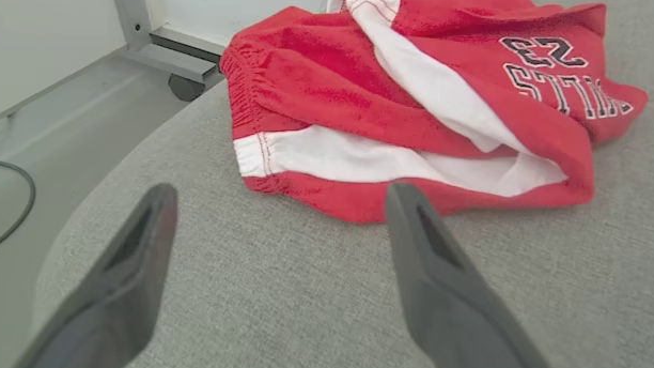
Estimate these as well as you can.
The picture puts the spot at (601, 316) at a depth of 0.200 m.
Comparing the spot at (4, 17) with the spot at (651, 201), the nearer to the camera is the spot at (651, 201).
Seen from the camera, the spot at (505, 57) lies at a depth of 0.250 m.
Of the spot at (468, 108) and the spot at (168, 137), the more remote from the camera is the spot at (168, 137).
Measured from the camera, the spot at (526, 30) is 0.280 m away.
